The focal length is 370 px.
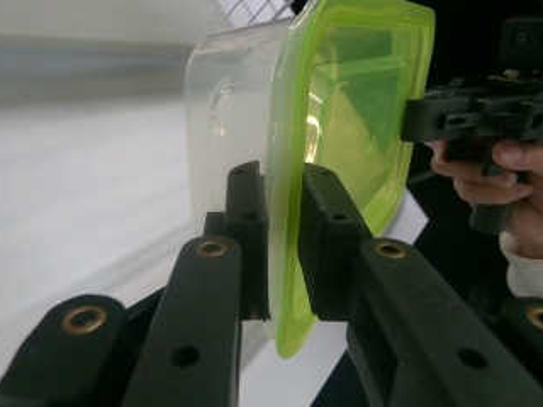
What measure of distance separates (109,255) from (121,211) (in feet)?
0.101

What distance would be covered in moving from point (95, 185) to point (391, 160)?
0.596 ft

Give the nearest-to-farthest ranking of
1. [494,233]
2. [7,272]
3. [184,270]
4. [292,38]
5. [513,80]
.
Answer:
[184,270] < [292,38] < [7,272] < [513,80] < [494,233]

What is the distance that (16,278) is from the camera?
0.172 meters

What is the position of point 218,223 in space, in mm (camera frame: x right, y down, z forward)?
(-13, 5, 90)

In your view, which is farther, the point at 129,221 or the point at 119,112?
the point at 119,112

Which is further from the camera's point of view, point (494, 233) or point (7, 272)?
point (494, 233)

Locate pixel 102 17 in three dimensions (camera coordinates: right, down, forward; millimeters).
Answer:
(-128, -140, 271)

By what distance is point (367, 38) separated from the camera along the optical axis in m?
0.179

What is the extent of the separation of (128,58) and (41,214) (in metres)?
0.155

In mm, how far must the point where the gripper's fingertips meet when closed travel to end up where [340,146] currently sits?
101

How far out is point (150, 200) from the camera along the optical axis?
246mm

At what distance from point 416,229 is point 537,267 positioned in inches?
8.87

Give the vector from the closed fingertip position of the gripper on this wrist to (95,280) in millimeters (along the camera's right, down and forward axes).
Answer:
(-97, 47, 90)

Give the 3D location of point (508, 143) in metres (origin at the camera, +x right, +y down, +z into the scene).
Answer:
(0.140, -0.036, 0.224)

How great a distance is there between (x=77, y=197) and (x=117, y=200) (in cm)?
2.4

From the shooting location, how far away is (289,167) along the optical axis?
0.101 meters

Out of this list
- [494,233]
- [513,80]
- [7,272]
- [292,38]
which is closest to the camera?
[292,38]

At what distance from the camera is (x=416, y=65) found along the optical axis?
208 mm

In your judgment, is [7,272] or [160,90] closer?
[7,272]

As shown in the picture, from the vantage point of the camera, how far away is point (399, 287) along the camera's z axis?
0.065 metres

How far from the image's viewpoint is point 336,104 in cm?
18.8

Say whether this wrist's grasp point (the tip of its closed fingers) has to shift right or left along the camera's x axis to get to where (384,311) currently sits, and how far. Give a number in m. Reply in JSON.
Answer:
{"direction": "right", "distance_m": 0.019}

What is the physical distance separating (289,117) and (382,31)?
0.381ft

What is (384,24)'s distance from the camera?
0.580 feet

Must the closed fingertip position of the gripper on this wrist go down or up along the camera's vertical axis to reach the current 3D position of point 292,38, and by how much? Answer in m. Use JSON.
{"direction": "up", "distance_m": 0.039}

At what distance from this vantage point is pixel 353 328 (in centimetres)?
8.3
